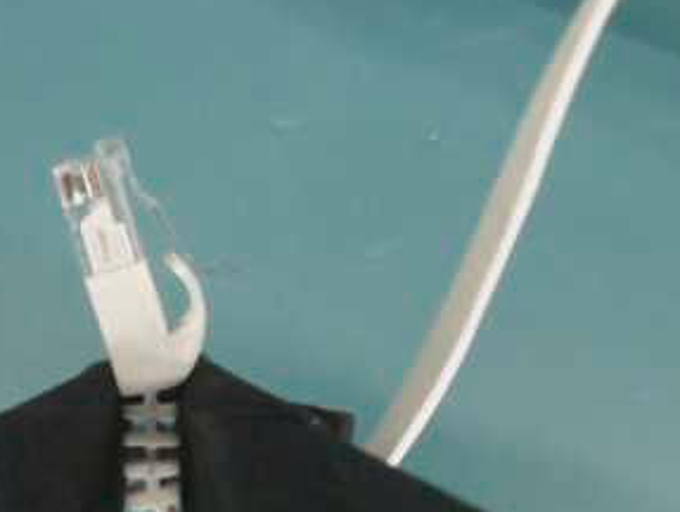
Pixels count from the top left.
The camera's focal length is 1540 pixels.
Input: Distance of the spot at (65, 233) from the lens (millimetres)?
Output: approx. 243 millimetres
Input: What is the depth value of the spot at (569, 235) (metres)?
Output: approx. 0.232 metres
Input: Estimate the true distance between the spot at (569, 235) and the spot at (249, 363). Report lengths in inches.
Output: approx. 2.1 inches
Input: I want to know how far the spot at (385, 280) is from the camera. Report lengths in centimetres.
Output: approx. 23.6 centimetres
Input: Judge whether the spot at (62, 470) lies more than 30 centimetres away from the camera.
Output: no
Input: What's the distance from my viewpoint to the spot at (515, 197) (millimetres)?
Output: approx. 232 millimetres
